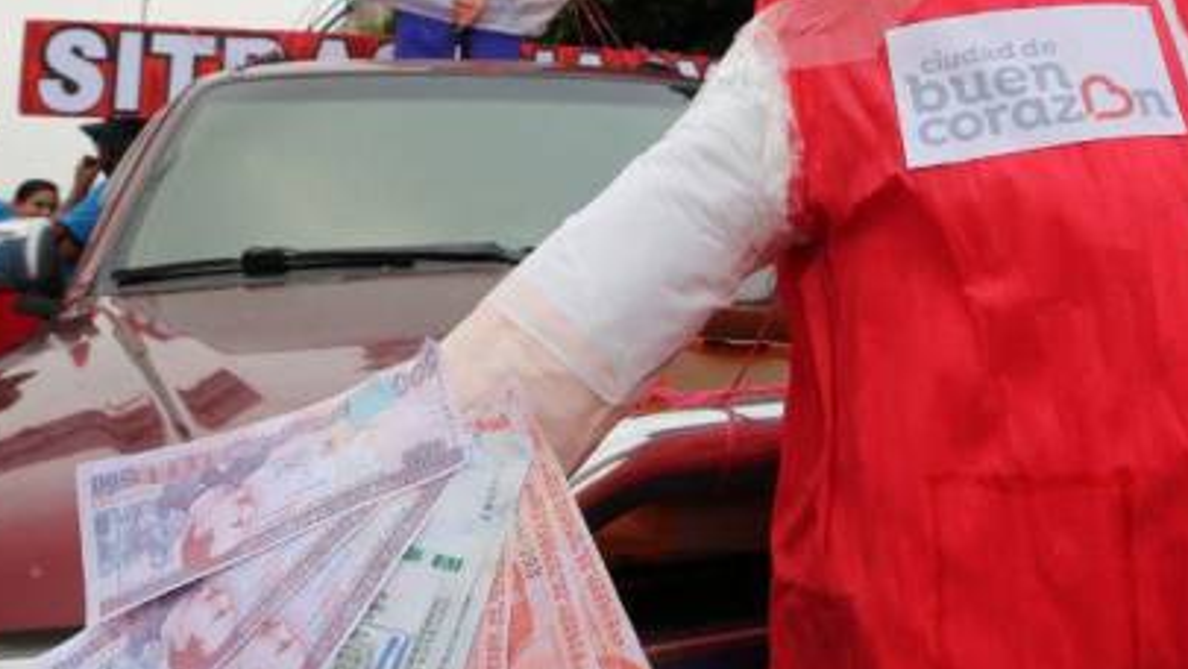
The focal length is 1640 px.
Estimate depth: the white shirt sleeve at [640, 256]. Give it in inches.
approximately 36.0 inches
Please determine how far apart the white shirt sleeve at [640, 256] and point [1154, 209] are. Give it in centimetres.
approximately 28.4 centimetres
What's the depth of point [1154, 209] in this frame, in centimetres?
approximately 89.9 centimetres
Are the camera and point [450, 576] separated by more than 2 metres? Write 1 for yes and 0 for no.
0
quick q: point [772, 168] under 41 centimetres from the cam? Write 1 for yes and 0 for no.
0
